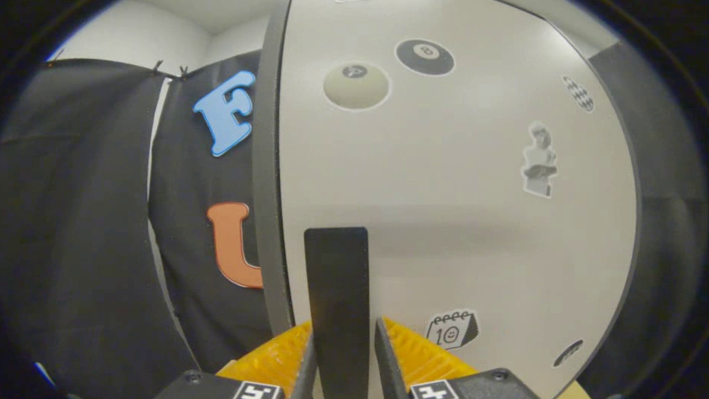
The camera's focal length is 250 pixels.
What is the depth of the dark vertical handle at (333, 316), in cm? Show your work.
Actual size ≈ 3.3 cm
Edges: (311, 318), (369, 315)
Apparent size = √((369 - 311)² + (318 - 315)²) = 58 px
Distance = focal length × actual size / apparent size = 250 × 3.3 / 58 = 14.2 cm
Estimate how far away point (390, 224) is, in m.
0.14
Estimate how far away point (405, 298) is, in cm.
14.8
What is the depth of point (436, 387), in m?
0.07
